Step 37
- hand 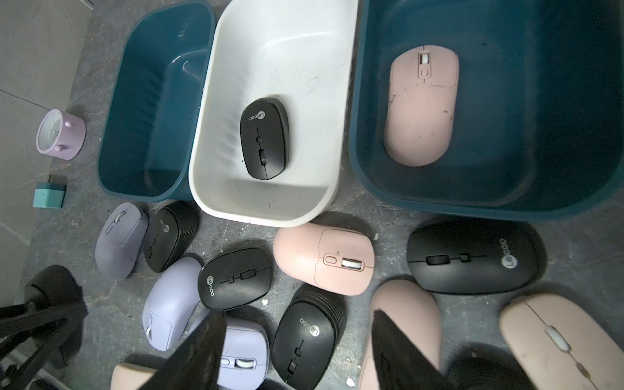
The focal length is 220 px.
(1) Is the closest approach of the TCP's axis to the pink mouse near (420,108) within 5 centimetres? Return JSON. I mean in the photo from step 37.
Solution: {"estimate": false}
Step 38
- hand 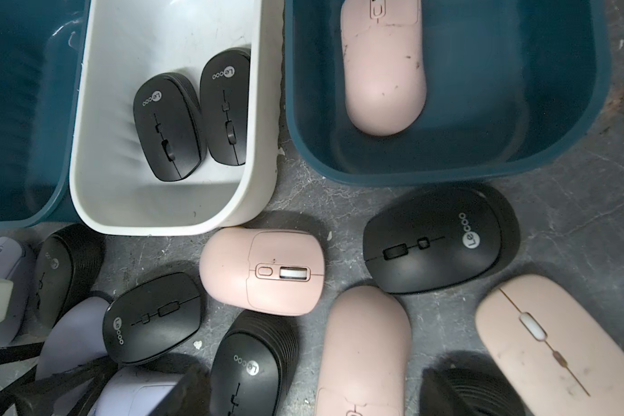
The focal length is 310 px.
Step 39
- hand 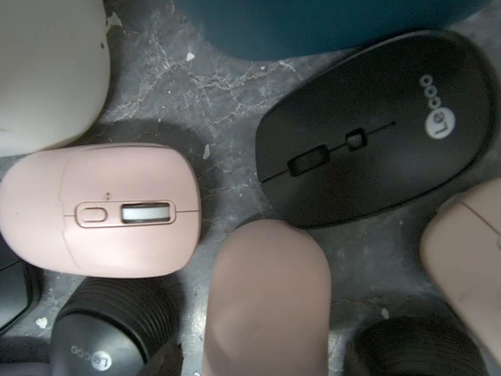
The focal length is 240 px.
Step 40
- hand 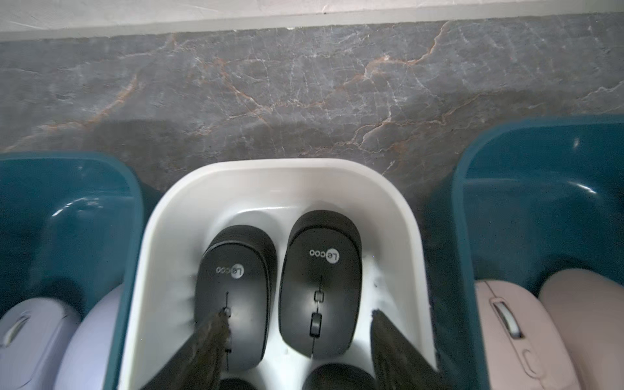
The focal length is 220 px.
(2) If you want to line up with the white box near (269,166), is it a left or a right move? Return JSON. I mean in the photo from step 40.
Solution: {"estimate": "left"}
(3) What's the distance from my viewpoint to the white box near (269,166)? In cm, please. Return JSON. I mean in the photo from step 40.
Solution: {"estimate_cm": 13.9}
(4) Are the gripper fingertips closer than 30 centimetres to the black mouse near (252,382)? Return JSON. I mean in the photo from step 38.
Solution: {"estimate": true}
